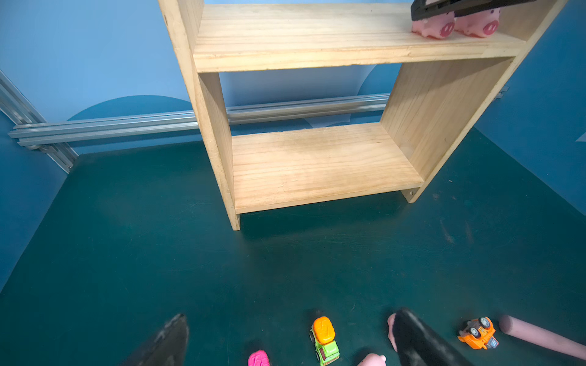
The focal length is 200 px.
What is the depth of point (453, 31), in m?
0.24
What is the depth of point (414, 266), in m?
0.37
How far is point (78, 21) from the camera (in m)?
0.36
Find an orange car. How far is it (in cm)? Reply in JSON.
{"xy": [477, 334], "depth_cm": 29.2}
